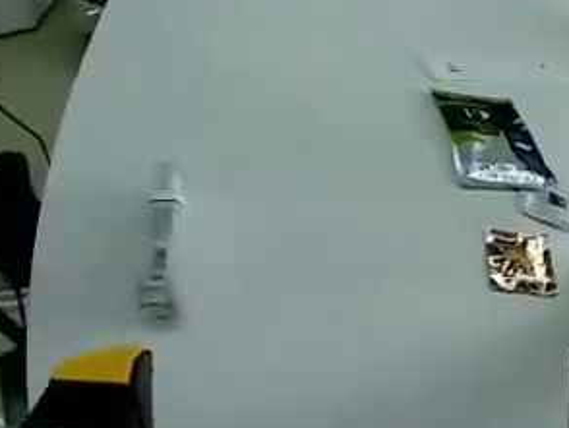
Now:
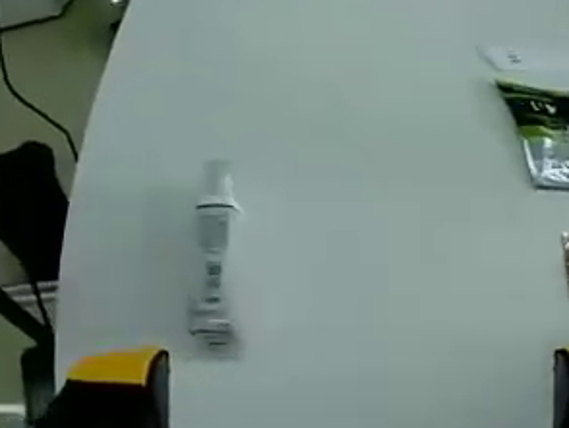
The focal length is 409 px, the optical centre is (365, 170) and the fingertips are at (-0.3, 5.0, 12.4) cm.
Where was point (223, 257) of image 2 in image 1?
[168, 243]
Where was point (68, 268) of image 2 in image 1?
[40, 259]
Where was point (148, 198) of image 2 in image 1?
[108, 197]
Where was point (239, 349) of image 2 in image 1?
[181, 321]
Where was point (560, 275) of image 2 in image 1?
[481, 269]
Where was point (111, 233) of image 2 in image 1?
[77, 227]
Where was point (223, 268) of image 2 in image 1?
[168, 252]
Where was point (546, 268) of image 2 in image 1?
[471, 264]
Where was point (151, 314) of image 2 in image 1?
[108, 300]
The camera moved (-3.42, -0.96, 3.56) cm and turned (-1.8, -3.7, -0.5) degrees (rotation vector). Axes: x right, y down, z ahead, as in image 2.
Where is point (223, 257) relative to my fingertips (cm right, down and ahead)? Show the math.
Match in image 1: (168, 243)
Lens distortion: too large to triangulate
Depth ≈ 21.9 cm
Right of the camera ≈ -8.1 cm
Down from the camera ≈ 4.9 cm
Offset = (right, down, depth) - fingertips = (-8.1, 4.9, 21.9) - (-0.3, 5.0, 12.4) = (-7.8, -0.1, 9.5) cm
Is that point where the fingertips would close? no
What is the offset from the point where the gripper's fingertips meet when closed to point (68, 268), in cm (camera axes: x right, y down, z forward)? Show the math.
Match in image 1: (40, 259)
Lens distortion: too large to triangulate
Depth ≈ 22.1 cm
Right of the camera ≈ -20.5 cm
Down from the camera ≈ 6.7 cm
Offset = (right, down, depth) - fingertips = (-20.5, 6.7, 22.1) - (-0.3, 5.0, 12.4) = (-20.2, 1.7, 9.7) cm
Is that point where the fingertips would close? no
